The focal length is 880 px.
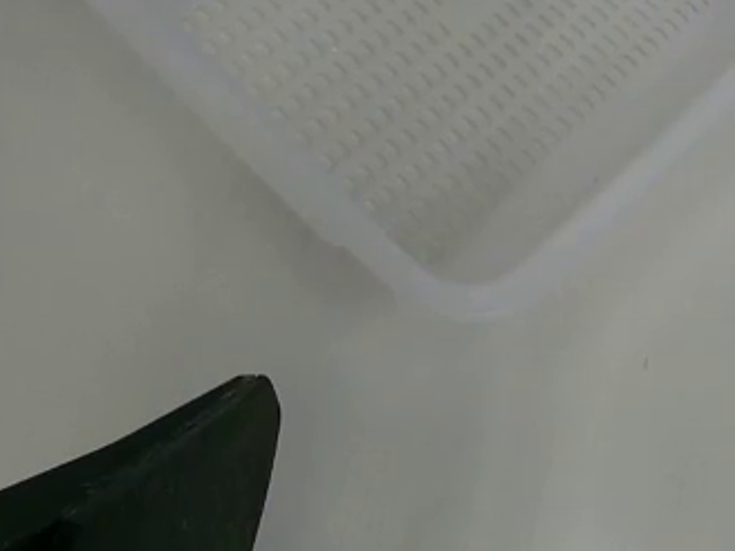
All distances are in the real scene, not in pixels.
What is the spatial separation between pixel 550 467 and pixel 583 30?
0.23 meters

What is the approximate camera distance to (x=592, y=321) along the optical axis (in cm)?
41.8

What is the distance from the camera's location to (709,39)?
1.546 feet

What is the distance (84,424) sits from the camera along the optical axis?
1.273 ft

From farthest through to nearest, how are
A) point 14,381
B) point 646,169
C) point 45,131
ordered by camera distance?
point 45,131
point 14,381
point 646,169

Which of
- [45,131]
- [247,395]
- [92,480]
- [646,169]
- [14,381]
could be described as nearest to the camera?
[92,480]

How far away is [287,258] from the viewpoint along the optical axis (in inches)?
16.37

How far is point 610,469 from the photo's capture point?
0.40m

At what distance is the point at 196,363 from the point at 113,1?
153 millimetres

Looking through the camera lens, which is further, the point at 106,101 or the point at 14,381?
the point at 106,101

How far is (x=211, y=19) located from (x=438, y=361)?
0.656ft

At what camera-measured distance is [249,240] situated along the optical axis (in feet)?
1.37

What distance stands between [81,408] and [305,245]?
118 millimetres

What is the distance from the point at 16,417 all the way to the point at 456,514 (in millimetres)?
188

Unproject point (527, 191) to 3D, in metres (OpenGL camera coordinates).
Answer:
(0.080, 0.042, -0.433)

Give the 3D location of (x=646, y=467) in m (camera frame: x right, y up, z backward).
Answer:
(0.131, -0.091, -0.397)

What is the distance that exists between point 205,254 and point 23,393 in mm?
93

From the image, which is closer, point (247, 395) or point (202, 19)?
point (247, 395)

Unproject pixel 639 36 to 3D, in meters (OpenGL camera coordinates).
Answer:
(0.149, 0.132, -0.465)

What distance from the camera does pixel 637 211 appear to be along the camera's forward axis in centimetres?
43.8

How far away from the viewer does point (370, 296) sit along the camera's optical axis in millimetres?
414

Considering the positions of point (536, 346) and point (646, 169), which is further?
point (536, 346)

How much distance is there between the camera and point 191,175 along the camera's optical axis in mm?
425
